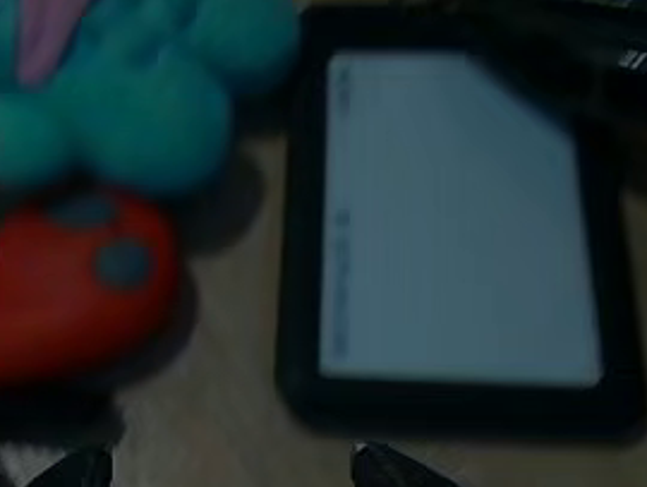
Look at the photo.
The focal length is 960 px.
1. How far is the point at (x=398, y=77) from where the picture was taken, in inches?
About 9 inches.
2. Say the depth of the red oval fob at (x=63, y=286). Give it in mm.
About 188 millimetres.
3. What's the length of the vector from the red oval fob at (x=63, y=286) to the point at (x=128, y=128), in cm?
About 3 centimetres.
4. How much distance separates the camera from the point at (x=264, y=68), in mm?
About 219 millimetres.
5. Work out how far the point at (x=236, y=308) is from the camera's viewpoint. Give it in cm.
About 20 centimetres.
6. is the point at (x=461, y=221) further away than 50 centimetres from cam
No.
